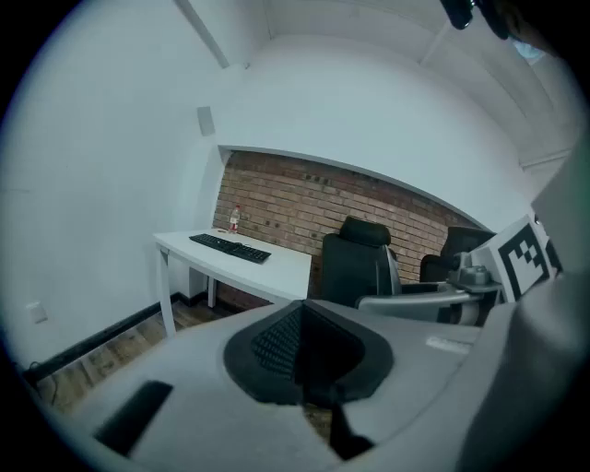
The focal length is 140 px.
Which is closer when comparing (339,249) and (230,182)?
(339,249)

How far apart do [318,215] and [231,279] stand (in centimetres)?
73.3

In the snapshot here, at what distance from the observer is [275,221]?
104.3 centimetres

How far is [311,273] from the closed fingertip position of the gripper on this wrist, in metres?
0.964

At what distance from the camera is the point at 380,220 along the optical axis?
3.111ft

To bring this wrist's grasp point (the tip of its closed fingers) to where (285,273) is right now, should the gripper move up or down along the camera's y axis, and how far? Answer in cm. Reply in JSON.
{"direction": "down", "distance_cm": 11.3}

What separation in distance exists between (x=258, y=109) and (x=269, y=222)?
89.3 cm

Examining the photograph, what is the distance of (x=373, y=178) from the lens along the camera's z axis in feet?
3.041

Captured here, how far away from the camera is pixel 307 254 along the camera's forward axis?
1.016 metres

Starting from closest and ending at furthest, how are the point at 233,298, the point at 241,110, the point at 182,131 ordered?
the point at 182,131
the point at 241,110
the point at 233,298

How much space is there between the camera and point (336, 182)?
38.05 inches

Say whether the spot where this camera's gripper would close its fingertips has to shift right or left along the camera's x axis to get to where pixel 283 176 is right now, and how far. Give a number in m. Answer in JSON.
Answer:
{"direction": "left", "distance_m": 0.113}

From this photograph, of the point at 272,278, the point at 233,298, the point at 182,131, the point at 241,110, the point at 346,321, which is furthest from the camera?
the point at 233,298

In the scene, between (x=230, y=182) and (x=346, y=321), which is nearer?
(x=346, y=321)

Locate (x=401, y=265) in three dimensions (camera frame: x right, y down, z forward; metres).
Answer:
(0.832, 0.248, 0.948)

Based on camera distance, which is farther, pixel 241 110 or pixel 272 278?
pixel 241 110

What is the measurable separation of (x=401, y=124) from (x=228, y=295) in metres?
2.010

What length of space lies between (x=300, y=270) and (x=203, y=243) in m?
0.510

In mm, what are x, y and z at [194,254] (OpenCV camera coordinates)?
(-425, 83, 500)

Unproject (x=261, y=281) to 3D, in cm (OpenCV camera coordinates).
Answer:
(-12.5, 16.3, 46.3)

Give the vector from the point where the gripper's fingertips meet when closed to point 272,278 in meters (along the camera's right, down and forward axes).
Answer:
(-0.102, 0.113, 0.398)

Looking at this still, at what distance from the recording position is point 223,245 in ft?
2.122

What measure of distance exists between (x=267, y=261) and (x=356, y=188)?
80.0 centimetres

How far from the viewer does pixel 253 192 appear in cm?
104.6

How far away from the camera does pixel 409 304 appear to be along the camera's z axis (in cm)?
8.9

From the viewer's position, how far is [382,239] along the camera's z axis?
0.826 meters

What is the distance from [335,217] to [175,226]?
115.0 centimetres
